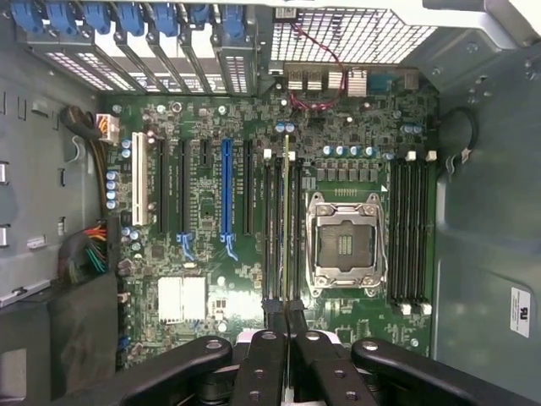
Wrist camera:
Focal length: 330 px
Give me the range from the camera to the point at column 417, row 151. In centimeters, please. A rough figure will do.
Roughly 32cm from the viewpoint.
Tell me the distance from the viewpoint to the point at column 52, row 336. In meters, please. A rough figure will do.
That's 0.21m.
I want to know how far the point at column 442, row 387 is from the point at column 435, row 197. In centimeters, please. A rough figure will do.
Straight line: 28cm.
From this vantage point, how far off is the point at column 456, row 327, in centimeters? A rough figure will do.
It's 30cm away.
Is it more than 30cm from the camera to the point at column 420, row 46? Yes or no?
No.
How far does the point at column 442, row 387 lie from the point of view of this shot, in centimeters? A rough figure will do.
The depth is 8cm.
